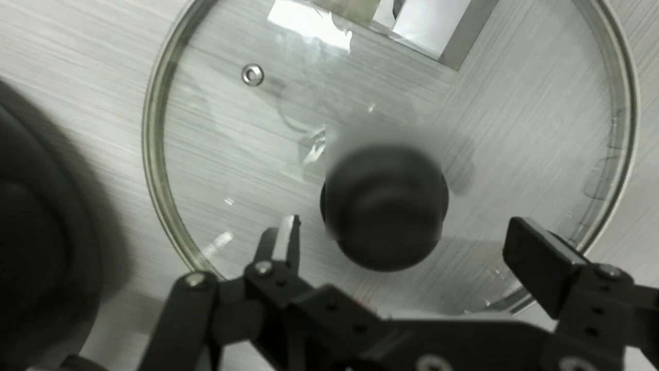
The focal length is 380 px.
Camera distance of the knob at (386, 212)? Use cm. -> 15.7 cm.
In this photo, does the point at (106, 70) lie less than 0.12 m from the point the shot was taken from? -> No.
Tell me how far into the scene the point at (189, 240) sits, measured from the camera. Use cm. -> 23.3 cm.
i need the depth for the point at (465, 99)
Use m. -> 0.193 m.
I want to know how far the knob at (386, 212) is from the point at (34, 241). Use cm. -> 16.6 cm.
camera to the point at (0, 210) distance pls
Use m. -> 0.165 m.
